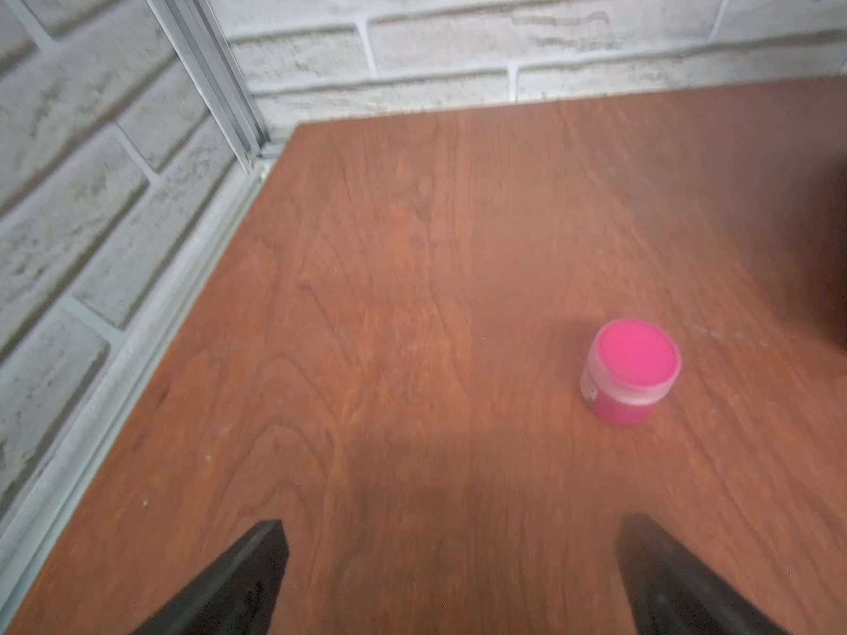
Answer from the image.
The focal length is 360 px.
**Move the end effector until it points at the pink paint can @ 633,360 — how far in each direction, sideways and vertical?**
In its own frame, the gripper should go toward the pink paint can @ 633,360 by 7.0cm right and 1.2cm up.

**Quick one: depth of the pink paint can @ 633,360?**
The camera is separated from the pink paint can @ 633,360 by 14.1cm.

